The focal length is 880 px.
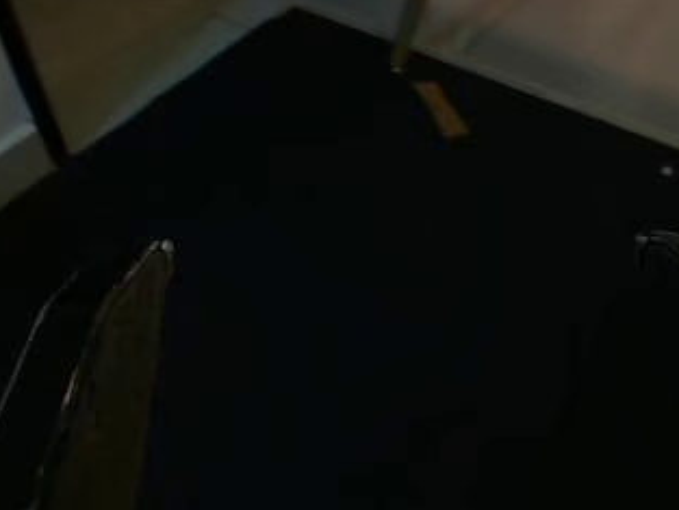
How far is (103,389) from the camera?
0.285 feet

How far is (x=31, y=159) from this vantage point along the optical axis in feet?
4.13

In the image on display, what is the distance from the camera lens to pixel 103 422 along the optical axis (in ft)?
0.28

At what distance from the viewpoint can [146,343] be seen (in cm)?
10.4

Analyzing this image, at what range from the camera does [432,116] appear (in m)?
1.32

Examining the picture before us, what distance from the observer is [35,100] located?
1.21 metres
